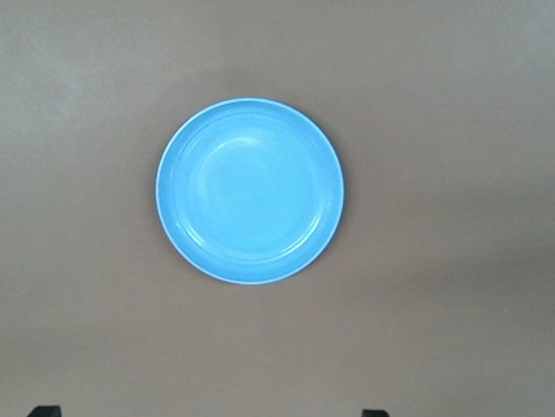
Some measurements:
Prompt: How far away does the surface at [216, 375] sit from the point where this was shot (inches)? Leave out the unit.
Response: 23.7

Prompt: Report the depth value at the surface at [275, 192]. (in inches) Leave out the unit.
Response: 21.8

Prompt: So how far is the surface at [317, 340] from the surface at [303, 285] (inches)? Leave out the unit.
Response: 2.8

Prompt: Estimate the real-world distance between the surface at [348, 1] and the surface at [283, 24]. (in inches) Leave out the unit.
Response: 2.7

